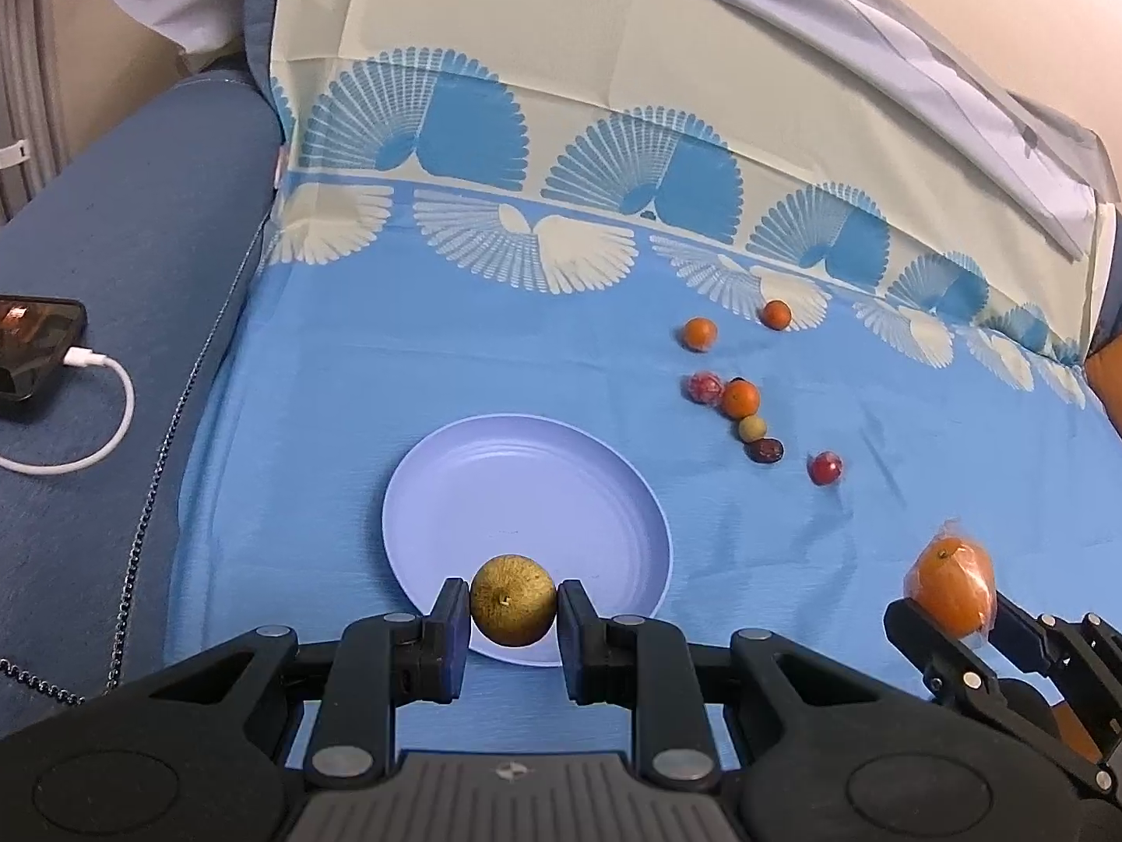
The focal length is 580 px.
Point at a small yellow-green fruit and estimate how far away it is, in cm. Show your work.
Pixel: (514, 591)
Edge pixels: (513, 554), (513, 646)
Size in pixels = 646 - 554 = 92 px
True size ≈ 2.3 cm
Distance = focal length × true size / size in pixels = 580 × 2.3 / 92 = 14.5 cm
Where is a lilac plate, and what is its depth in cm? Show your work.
Pixel: (487, 485)
Edge pixels: (382, 511), (665, 517)
Size in pixels = √((665 - 382)² + (517 - 511)²) = 283 px
True size ≈ 19.8 cm
Distance = focal length × true size / size in pixels = 580 × 19.8 / 283 = 40.6 cm
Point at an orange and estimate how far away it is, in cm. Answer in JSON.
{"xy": [951, 580], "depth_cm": 16.1}
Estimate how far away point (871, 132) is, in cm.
61.4
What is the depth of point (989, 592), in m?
0.155
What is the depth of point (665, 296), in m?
0.634
